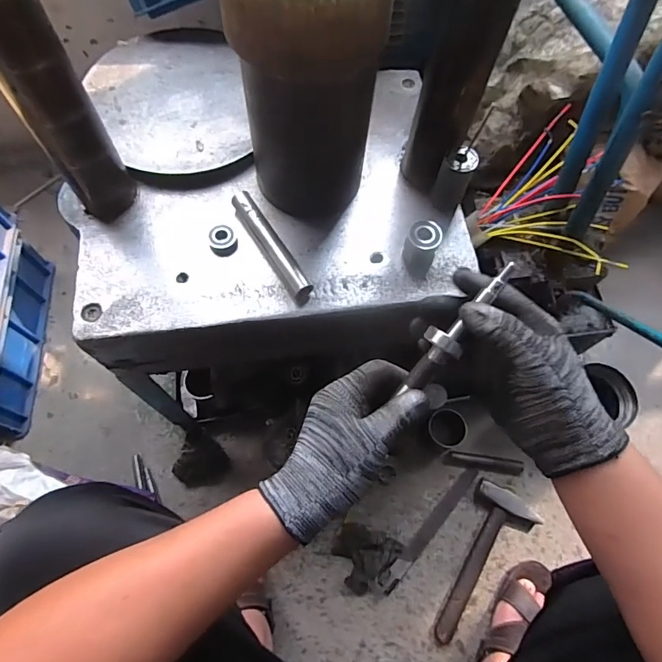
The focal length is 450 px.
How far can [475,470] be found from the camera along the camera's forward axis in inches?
33.77

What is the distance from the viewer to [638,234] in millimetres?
1124

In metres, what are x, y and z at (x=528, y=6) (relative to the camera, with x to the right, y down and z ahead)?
(0.290, -0.476, 0.658)

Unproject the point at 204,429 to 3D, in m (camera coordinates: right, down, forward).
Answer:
(-0.239, 0.187, 0.848)

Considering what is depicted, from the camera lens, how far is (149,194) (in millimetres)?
548

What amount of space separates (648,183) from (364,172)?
0.72 m

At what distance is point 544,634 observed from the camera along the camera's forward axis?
44.0cm

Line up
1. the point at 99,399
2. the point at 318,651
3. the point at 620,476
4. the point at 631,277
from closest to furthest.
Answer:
1. the point at 620,476
2. the point at 318,651
3. the point at 99,399
4. the point at 631,277

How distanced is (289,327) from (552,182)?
450 mm

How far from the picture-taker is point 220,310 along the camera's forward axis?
496mm

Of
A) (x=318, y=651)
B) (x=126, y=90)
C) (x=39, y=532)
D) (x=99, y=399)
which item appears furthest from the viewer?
(x=99, y=399)

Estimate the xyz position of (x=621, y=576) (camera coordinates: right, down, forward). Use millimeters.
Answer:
(207, 175, 320)

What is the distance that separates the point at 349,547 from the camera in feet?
2.57

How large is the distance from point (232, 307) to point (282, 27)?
0.879ft

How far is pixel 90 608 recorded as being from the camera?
28.4 centimetres

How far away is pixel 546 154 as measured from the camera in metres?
0.61

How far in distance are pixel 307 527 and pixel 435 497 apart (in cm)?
57.7

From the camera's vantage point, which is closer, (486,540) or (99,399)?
(486,540)

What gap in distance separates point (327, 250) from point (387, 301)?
9.4 centimetres

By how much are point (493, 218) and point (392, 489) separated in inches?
20.58

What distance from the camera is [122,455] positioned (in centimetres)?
82.6

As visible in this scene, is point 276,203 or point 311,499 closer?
point 311,499

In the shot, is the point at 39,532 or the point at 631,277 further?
the point at 631,277
